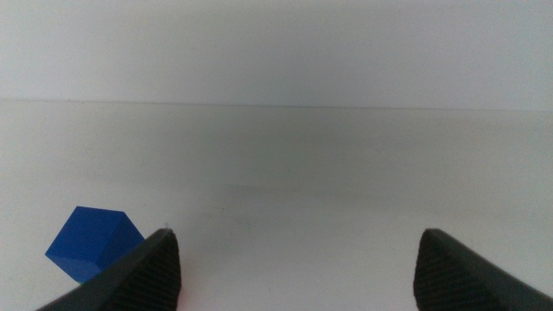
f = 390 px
Prompt: How far is the spot at pixel (107,24) from the spot at pixel (11,294), in millimetres? Tell me briefly.
Response: Around 402 millimetres, point to point.

Prompt: How far is the spot at pixel (123,113) from the spot at pixel (371,273), in millimetres? Tell me briefly.
Response: Around 483 millimetres, point to point.

Prompt: How far is the spot at pixel (197,288) from the spot at pixel (36,45), in millimetres? Tell me briefly.
Response: Around 523 millimetres, point to point.

Prompt: Which is farther from the spot the photo was taken from, the spot at pixel (197,288) or the spot at pixel (171,22)? Answer in a sentence.
Response: That's the spot at pixel (171,22).

Prompt: So how far away from us is the spot at pixel (371,273) in this picture, in millimetres? Tell me briefly.
Response: About 436 millimetres from the camera.

Prompt: Depth of the spot at pixel (11,294) from the viewer, in millimetres? Answer in a sentence.
Response: I'd estimate 463 millimetres.

